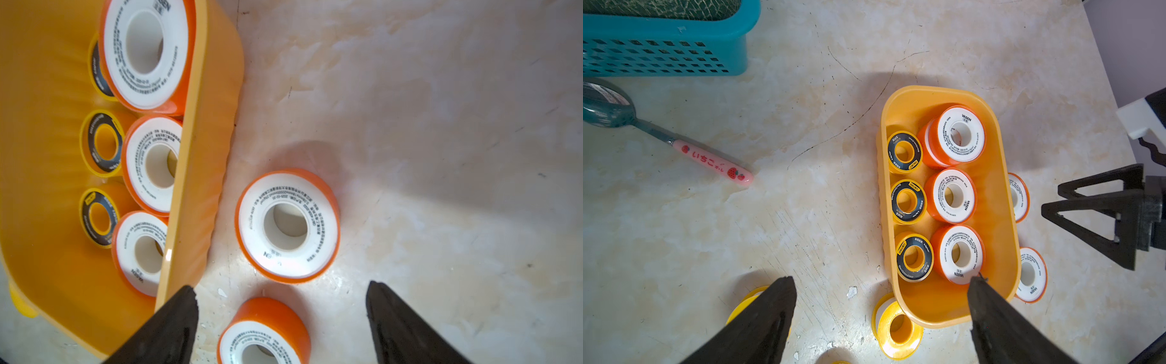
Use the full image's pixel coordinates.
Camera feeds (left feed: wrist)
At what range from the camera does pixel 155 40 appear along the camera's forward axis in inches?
5.18

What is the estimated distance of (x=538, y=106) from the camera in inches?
4.80

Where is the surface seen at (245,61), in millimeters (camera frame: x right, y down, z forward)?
(-35, -85, 158)

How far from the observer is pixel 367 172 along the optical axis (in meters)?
0.148

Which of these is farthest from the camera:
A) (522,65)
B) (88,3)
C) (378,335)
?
(88,3)

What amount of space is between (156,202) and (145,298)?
0.256 feet

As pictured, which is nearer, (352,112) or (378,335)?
(378,335)

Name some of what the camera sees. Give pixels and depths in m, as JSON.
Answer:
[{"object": "worktop", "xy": [414, 122], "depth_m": 0.137}, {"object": "storage box", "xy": [208, 137], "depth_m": 0.123}]

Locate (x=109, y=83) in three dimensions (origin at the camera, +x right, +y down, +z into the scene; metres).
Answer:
(-0.119, -0.060, 0.134)

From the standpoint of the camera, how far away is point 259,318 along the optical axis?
0.161 meters

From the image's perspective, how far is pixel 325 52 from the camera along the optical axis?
14.4 cm

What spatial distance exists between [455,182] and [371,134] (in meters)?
0.057

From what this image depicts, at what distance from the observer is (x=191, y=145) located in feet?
0.354

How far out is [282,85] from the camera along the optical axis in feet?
0.505

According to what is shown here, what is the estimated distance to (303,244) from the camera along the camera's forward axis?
5.61 inches

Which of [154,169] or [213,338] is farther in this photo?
[213,338]

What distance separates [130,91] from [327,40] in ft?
0.432

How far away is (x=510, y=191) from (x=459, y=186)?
0.025 metres
